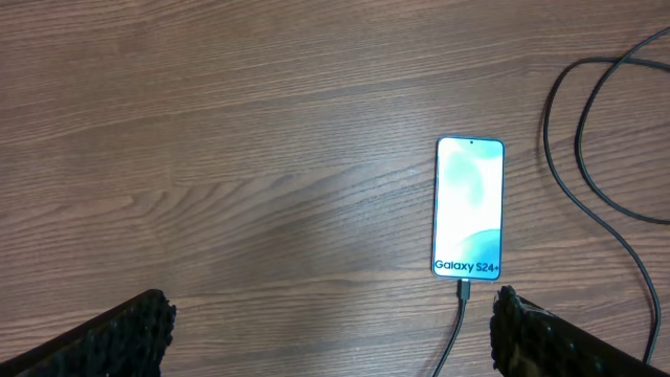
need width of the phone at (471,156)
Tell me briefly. Measured across, the phone at (471,156) comes to 7.5 cm.
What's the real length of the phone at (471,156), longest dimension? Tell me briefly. The physical length of the phone at (471,156) comes to roughly 15.8 cm.
